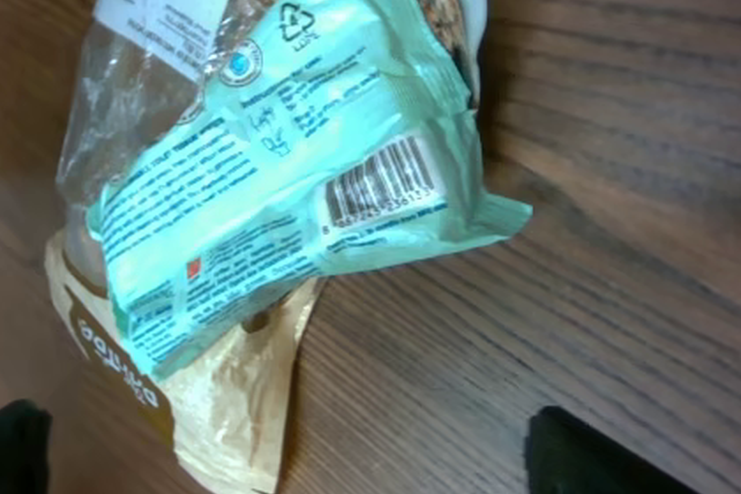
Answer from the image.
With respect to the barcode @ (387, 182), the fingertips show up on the left side of the frame.
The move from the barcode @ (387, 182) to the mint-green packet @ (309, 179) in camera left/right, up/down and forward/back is 1.7cm to the left, 0.2cm up and 1.4cm forward.
